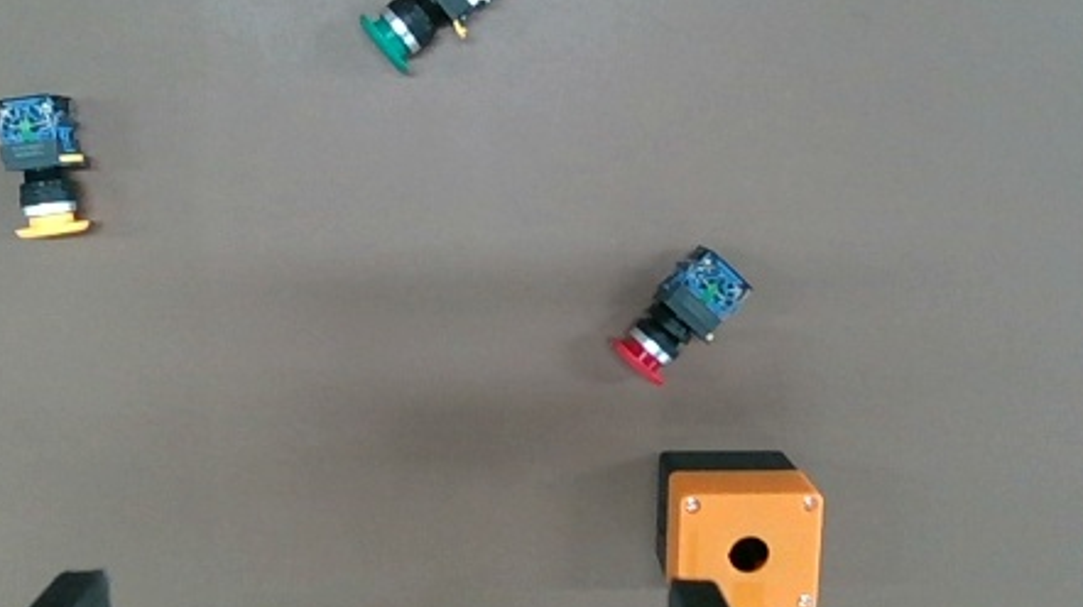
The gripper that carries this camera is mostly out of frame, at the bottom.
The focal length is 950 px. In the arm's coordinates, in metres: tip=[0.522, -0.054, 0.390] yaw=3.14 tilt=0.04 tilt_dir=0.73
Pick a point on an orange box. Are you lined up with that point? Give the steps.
Orange box: pixel (738, 512)
Where the gripper would land: (453, 261)
Offset right in the picture ~ 0.153 m
Offset up in the picture ~ -0.131 m
Picture right, in the arm's axes = (cos(yaw), sin(yaw)) = (cos(3.14), sin(3.14)) = (-1.000, 0.002)
Picture up, in the arm's axes = (-sin(yaw), cos(yaw)) = (-0.002, -1.000)
Move = offset right * picture right + offset up * picture up = 0.153 * (-1.000, 0.002) + (-0.131) * (-0.002, -1.000) = (-0.153, 0.131) m
Goal = tip + move = (0.522, -0.054) + (-0.153, 0.131) = (0.369, 0.077) m
Distance to move = sqrt((-0.153)**2 + 0.131**2) = 0.201 m
Lined up (within 0.02 m)? 0.201 >= 0.02, so no
